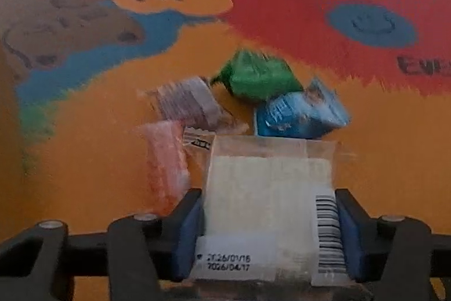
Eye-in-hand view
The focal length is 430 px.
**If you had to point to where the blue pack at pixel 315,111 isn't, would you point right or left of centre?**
Left

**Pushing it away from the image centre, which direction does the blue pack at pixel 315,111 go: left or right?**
Right

